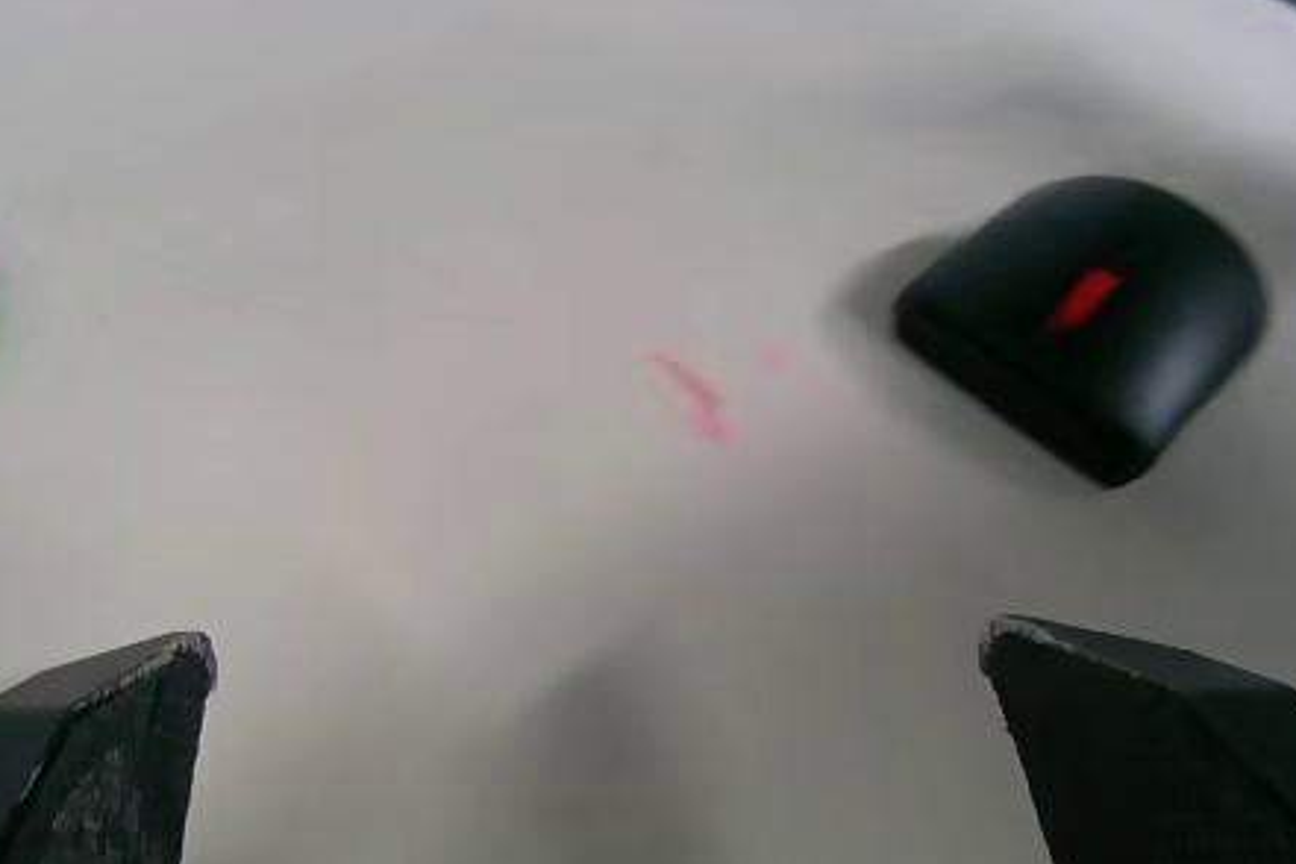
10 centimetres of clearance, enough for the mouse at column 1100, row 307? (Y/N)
Y
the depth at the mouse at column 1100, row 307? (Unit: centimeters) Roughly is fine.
Depth: 22 centimetres.
